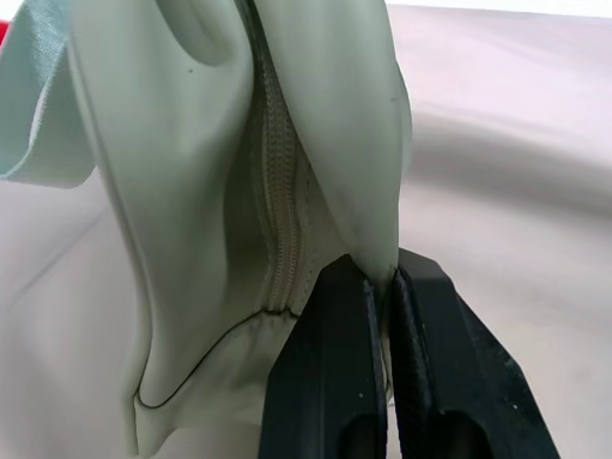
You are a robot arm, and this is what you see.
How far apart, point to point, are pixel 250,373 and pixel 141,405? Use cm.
That's roughly 2.4 cm.

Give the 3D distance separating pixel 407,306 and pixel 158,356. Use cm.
Estimated: 4.7 cm.

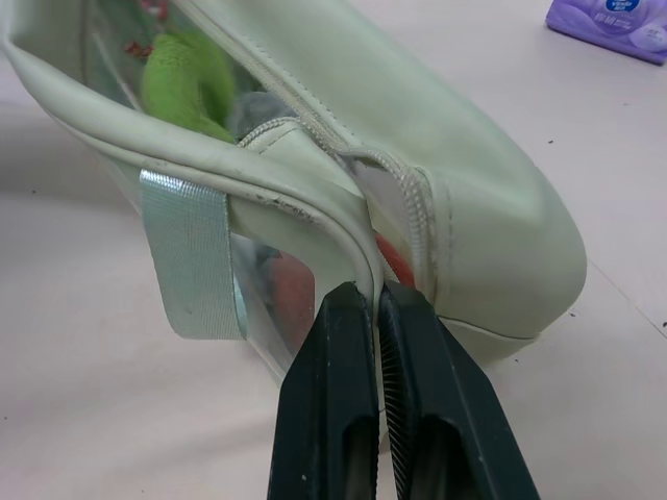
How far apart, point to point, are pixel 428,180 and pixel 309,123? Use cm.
That's roughly 3.7 cm.

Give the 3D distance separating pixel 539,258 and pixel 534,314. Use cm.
Estimated: 1.8 cm.

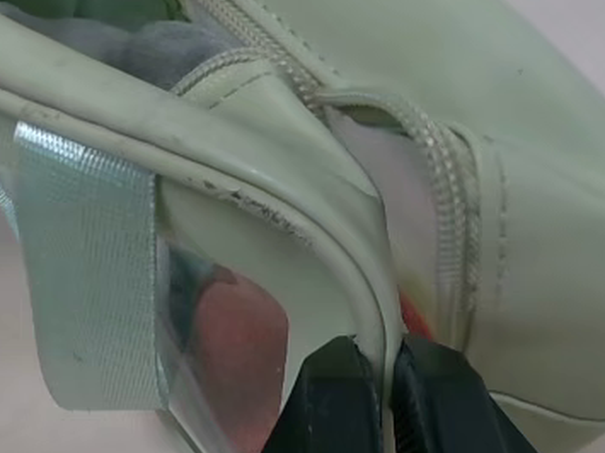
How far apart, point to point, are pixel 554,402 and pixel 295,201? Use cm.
That's roughly 6.2 cm.

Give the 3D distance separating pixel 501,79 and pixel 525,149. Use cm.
Estimated: 1.4 cm.

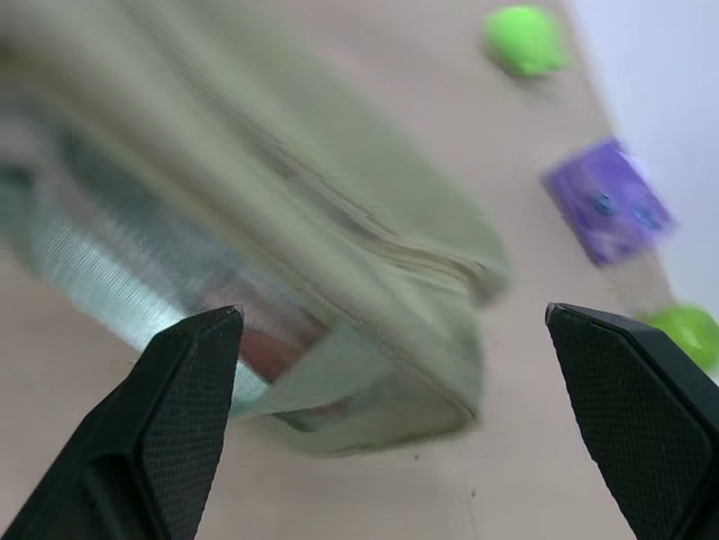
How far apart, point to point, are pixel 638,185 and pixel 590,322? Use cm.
That's roughly 51.8 cm.

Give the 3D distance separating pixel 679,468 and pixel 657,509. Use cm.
Estimated: 0.9 cm.

